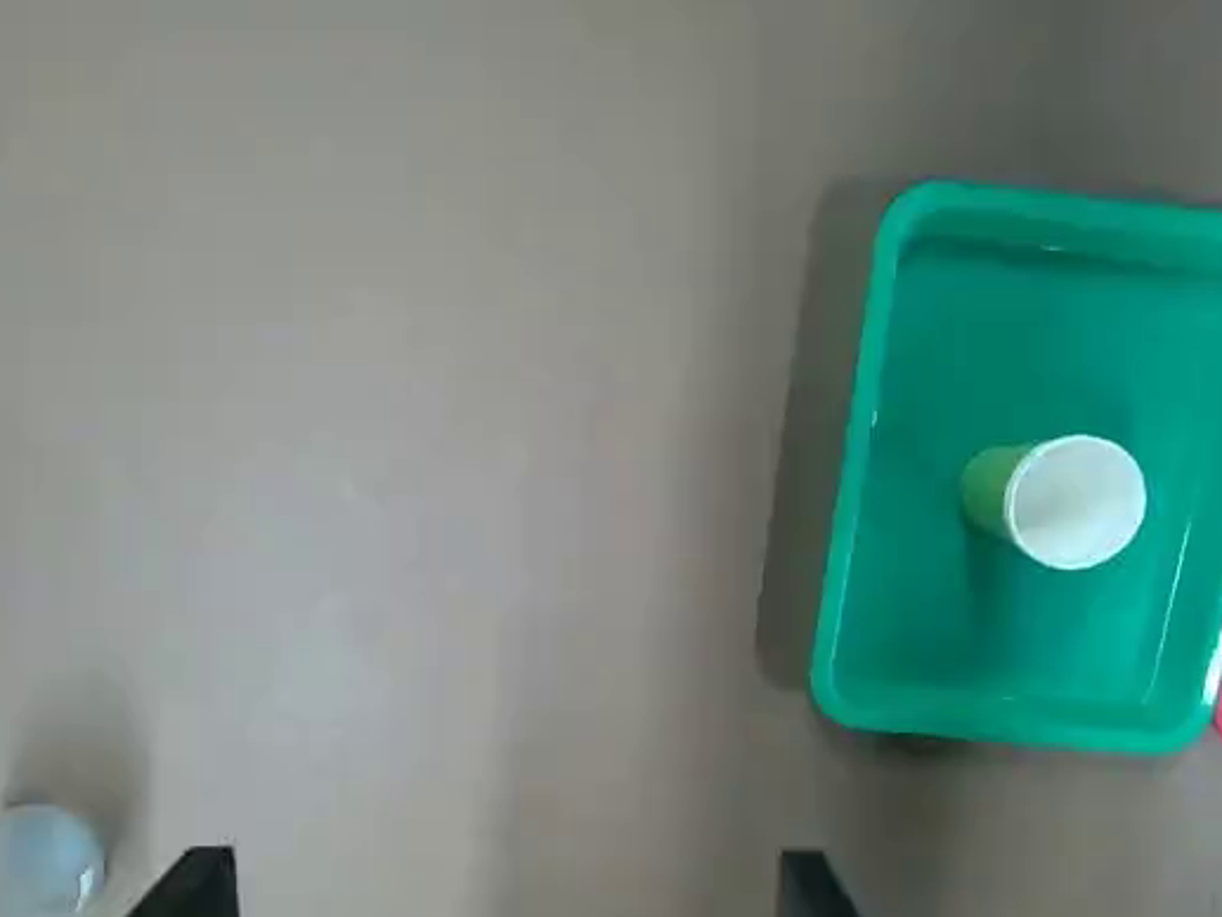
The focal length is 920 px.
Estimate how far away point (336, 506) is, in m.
0.590
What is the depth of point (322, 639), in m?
0.606
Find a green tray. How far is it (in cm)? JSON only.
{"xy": [1034, 315], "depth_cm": 56.2}
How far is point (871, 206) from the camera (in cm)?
55.4
